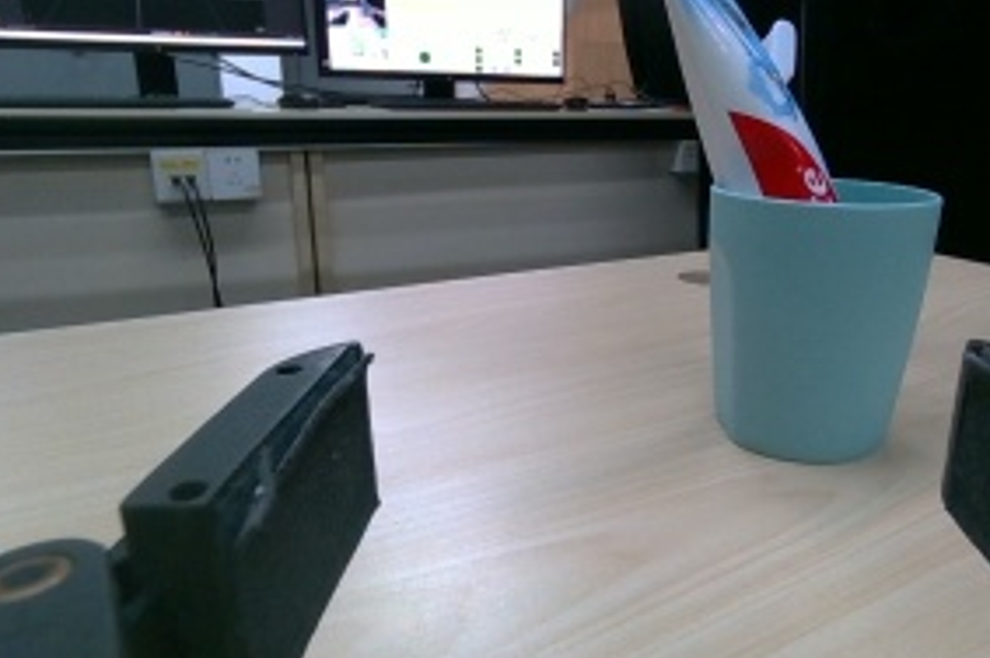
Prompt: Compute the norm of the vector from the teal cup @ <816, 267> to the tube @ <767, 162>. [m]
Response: The distance separating the teal cup @ <816, 267> and the tube @ <767, 162> is roughly 0.054 m.

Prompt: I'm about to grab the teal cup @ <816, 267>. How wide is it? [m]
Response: Width-wise, the teal cup @ <816, 267> comes in at 0.076 m.

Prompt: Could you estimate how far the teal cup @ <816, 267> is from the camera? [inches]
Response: Looking through the camera, the teal cup @ <816, 267> is about 10.4 in away.

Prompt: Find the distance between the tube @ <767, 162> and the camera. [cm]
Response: The tube @ <767, 162> appears at a camera distance of 29.5 cm.

